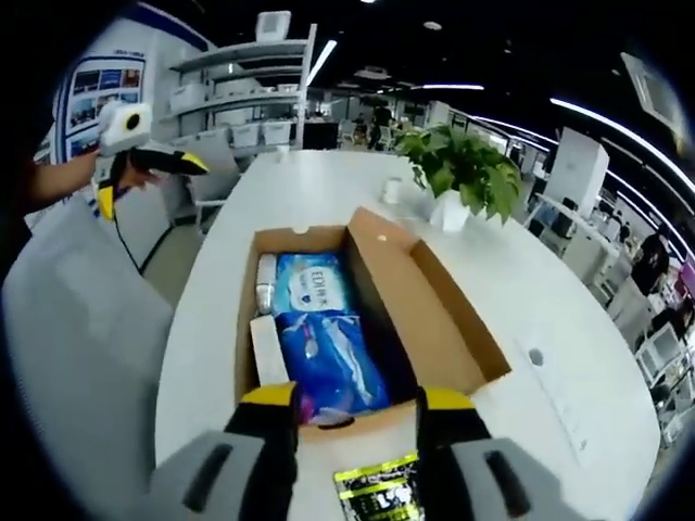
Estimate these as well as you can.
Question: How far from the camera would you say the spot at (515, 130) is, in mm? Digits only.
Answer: 4085

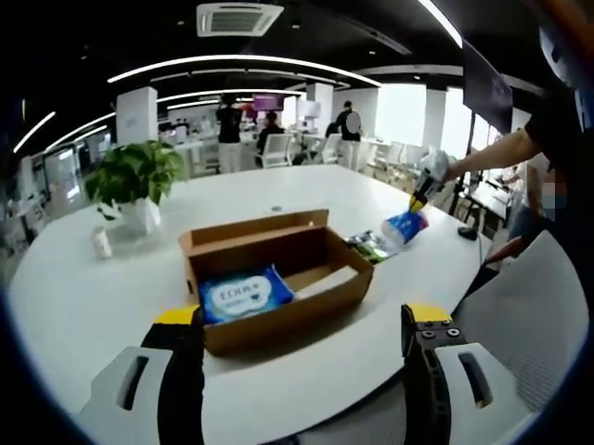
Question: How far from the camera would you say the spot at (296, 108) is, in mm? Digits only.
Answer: 3714

